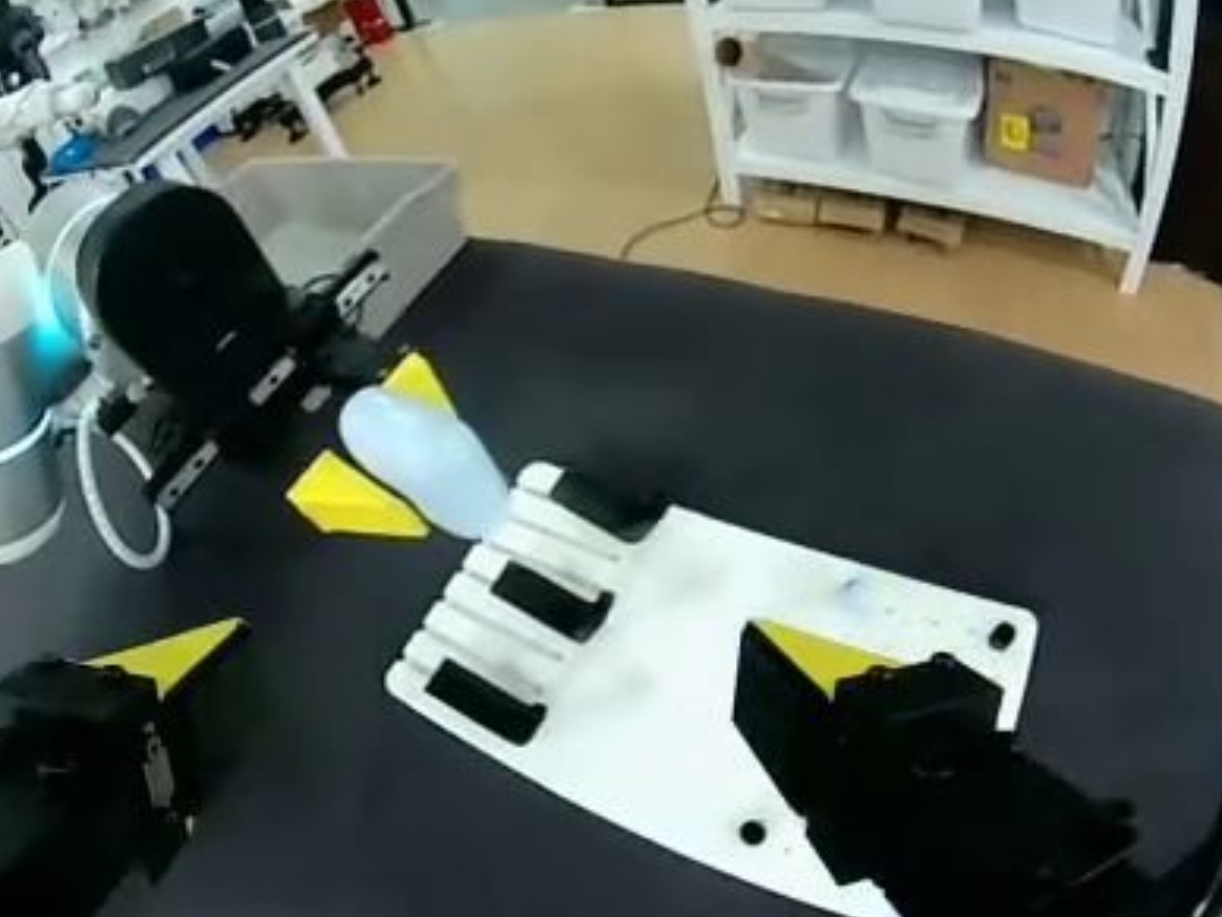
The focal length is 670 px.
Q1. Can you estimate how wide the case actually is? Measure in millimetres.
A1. 28

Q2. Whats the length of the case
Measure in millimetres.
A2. 54

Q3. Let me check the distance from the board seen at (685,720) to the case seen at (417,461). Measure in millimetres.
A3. 185

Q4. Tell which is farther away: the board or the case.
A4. board

